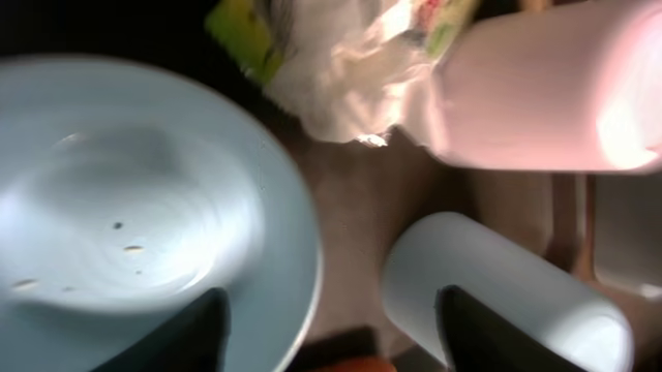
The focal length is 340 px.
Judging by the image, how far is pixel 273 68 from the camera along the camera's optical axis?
101mm

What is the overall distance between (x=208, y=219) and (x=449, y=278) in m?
0.106

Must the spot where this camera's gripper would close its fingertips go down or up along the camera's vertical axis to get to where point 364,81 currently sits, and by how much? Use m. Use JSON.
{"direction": "up", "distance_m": 0.069}

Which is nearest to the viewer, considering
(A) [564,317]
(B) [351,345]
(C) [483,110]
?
(A) [564,317]

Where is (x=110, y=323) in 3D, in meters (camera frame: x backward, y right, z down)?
(-0.129, -0.087, 0.053)

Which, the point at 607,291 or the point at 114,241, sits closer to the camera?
the point at 114,241

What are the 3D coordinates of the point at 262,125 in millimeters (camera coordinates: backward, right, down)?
(-144, -31, -26)

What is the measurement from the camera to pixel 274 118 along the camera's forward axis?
14.5cm

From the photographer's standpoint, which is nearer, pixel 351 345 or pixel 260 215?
pixel 260 215

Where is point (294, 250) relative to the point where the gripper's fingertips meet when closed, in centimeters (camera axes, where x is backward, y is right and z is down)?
(-3.0, -1.4, -1.0)

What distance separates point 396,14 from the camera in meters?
0.122

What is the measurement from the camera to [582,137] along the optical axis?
0.350 feet

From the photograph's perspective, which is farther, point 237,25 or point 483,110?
point 483,110

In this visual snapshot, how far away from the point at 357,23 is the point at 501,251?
0.374 feet

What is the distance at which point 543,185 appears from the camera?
215 mm

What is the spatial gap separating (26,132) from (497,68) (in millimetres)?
163

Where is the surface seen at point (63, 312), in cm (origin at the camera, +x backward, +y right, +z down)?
(-12.2, -9.9, 4.6)

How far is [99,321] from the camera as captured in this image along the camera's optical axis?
0.418ft

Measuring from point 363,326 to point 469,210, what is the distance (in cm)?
9.0

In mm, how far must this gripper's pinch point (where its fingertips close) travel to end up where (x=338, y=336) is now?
96

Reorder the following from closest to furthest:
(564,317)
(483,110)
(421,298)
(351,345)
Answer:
(564,317), (483,110), (421,298), (351,345)

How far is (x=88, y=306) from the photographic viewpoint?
0.126m

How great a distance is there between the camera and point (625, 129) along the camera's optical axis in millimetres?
103

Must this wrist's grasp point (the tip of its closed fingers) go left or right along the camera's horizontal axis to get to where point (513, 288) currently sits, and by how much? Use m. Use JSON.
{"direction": "right", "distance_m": 0.070}

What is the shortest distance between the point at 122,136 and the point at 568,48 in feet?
0.498

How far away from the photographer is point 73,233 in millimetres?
119

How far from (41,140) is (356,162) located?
120mm
